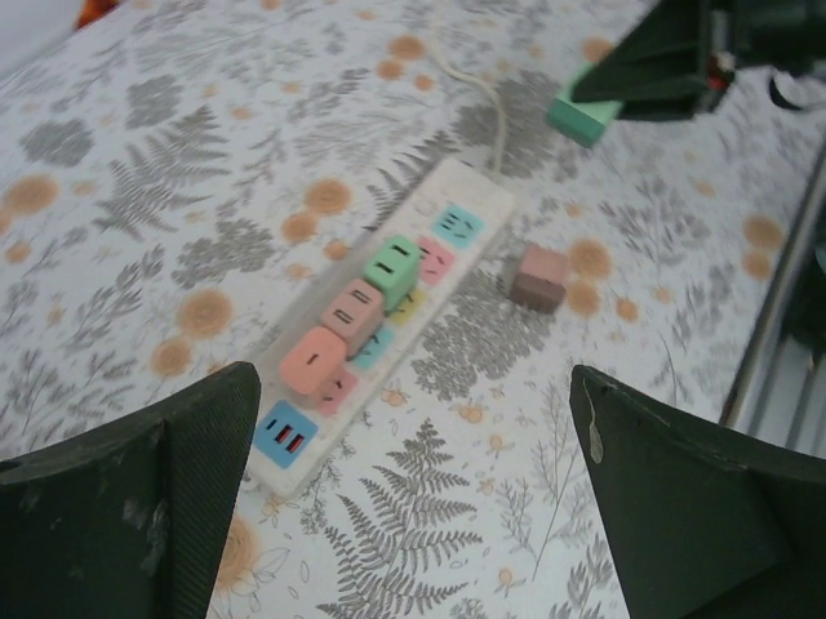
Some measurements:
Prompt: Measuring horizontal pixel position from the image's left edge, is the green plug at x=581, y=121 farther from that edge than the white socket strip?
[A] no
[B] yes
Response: [B] yes

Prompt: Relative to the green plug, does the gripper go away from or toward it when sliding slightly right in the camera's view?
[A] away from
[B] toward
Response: [B] toward

